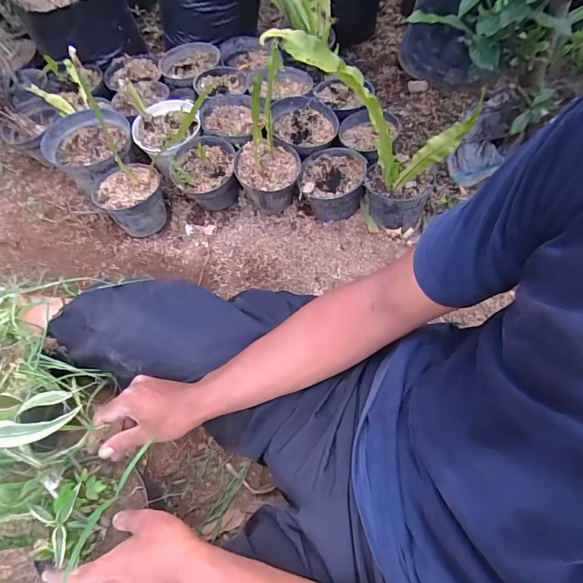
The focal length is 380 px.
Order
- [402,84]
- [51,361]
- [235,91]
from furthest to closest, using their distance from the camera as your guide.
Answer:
[402,84], [235,91], [51,361]

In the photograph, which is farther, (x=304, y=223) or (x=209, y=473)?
(x=304, y=223)

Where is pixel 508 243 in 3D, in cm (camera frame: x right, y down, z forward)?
(16.7, -3.7, 29.4)

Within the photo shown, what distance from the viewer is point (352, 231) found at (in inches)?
31.11

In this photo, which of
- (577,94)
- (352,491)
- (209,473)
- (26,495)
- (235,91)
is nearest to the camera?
(352,491)

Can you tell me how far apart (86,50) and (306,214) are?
2.577 ft

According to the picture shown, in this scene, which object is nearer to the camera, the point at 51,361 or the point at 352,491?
the point at 352,491

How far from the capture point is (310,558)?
0.385 meters

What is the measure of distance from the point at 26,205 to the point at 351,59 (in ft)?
3.360

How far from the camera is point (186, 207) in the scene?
85.3 cm

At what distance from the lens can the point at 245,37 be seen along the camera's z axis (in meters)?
1.065

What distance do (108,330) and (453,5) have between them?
3.710 ft

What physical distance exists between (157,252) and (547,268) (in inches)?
28.54

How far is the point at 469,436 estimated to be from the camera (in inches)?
11.75

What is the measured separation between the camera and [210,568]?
360 mm

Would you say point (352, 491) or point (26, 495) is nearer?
point (352, 491)

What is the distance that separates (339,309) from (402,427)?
142mm

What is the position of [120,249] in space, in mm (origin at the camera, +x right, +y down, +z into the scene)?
(-365, -89, 816)

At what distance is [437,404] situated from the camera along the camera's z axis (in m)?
0.341

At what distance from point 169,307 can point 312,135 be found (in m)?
0.505

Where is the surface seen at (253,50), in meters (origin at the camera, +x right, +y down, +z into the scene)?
(-0.110, -0.685, 1.087)

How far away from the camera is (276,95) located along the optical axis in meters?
0.979

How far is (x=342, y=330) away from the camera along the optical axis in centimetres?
43.0
